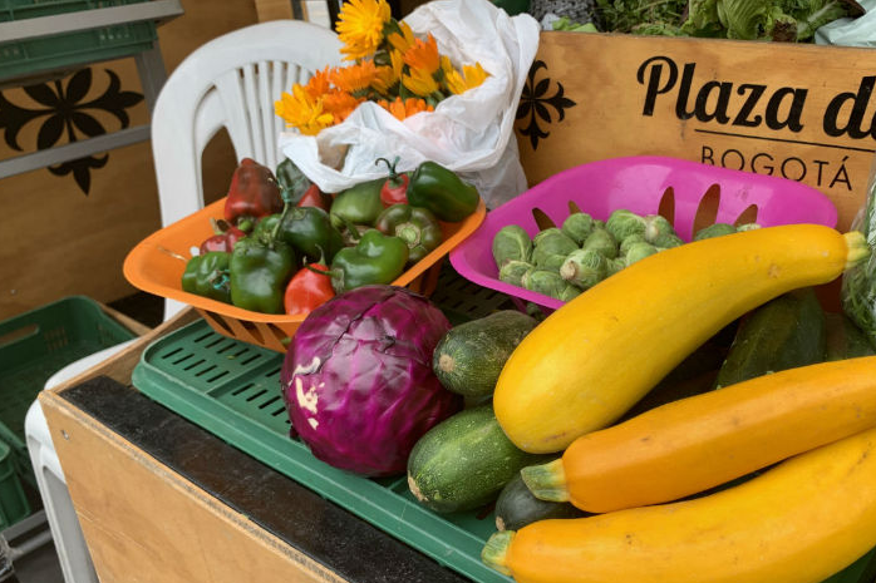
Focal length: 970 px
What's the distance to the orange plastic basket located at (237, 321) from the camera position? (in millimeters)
861 millimeters
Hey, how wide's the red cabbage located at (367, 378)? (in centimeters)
13.5 centimeters
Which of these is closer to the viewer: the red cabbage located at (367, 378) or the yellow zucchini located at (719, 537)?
the yellow zucchini
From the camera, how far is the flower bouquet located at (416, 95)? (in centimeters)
109.3 centimeters
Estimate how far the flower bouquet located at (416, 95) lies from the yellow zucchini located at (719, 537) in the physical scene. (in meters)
0.687 meters
